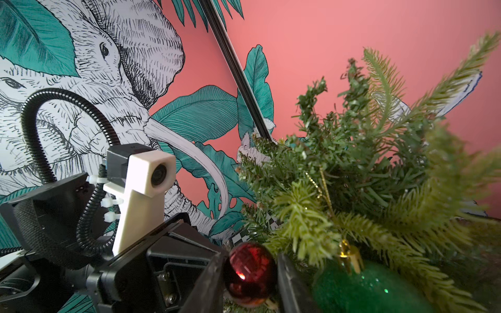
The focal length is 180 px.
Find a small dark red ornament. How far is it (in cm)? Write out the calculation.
Location: (249, 274)
Edge pixels: (227, 289), (273, 258)
Size in the image = sqrt((273 - 227)^2 + (289 - 258)^2) = 55 px
Physical size ≈ 2.5 cm
Depth = focal length * physical size / size in the image = 180 * 2.5 / 55 = 8.2 cm
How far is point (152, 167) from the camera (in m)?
0.129
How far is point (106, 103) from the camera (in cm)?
53.2
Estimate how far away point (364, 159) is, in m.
0.119
